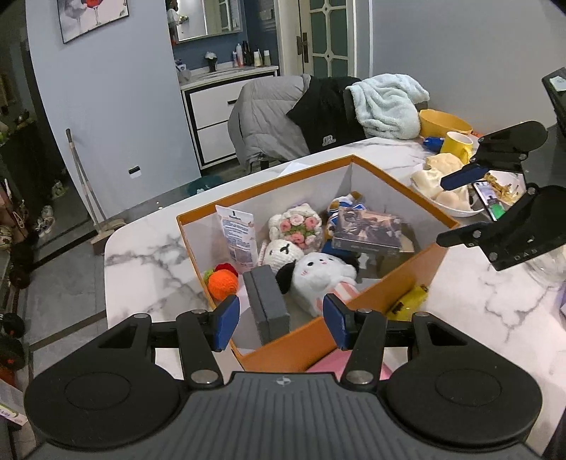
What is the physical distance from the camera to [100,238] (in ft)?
4.890

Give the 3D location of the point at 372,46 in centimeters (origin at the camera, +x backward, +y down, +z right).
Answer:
(-103.5, -96.8, 45.4)

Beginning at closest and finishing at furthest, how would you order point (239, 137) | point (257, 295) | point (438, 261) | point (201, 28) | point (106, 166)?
point (257, 295) < point (438, 261) < point (239, 137) < point (106, 166) < point (201, 28)

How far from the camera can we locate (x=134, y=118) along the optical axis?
55.29 inches

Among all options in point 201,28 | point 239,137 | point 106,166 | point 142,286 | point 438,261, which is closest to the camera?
point 438,261

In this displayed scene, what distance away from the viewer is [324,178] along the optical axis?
16.26 inches

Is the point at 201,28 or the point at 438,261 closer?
the point at 438,261

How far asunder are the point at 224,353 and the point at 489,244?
0.308 meters

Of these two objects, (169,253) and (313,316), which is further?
(169,253)

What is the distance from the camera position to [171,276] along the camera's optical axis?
0.400 metres

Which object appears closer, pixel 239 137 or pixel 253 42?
pixel 239 137

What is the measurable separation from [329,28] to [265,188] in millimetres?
1659

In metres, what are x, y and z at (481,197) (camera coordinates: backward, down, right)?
(-0.404, -0.076, 0.384)

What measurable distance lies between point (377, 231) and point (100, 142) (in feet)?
5.808

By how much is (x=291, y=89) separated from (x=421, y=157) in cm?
55.4

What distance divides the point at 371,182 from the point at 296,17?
190.4cm

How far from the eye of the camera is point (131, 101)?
132.3cm

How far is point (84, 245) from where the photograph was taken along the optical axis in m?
1.592

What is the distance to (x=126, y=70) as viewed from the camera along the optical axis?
1.179 m

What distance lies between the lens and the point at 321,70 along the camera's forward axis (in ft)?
5.373

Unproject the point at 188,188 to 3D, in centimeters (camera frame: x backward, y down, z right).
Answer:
(-188.5, -36.3, -71.8)

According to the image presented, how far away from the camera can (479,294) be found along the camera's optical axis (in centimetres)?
32.3

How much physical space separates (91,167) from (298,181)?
169.2 cm
